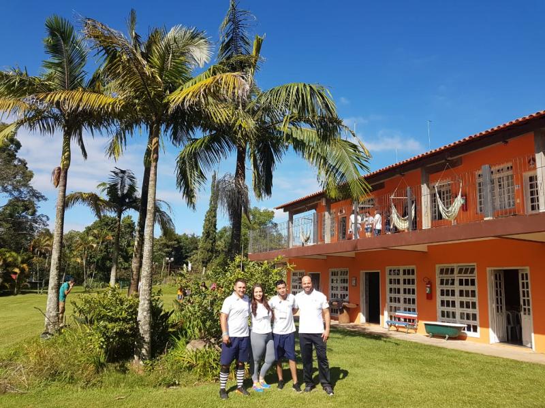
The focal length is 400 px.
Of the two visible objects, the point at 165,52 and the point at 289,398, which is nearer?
the point at 289,398

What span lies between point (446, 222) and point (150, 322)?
9209mm

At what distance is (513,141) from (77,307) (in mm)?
11004

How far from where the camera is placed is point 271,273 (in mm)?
7078

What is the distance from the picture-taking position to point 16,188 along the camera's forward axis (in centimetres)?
3409

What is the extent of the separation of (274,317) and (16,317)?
13.9 meters

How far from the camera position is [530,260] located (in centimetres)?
961

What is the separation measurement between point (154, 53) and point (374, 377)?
6.86m

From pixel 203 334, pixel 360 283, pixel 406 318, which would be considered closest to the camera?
pixel 203 334

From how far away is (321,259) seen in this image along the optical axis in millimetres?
17906

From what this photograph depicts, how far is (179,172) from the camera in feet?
32.6

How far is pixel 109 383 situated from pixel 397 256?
1017 cm

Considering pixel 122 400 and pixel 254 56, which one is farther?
pixel 254 56

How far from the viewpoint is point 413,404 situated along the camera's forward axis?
17.0 feet

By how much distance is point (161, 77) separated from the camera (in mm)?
7598

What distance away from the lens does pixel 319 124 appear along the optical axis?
979 centimetres

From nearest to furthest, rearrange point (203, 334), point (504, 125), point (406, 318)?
point (203, 334), point (504, 125), point (406, 318)

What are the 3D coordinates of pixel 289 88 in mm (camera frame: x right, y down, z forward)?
(375, -2597, 9070)

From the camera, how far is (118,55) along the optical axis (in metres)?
6.94

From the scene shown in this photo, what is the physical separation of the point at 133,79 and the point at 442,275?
32.7ft

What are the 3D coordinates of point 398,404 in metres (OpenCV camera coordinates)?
(1.61, 2.56, 5.13)

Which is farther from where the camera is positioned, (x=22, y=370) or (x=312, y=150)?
(x=312, y=150)

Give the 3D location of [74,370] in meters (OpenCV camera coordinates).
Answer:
(-2.98, 2.51, 6.07)
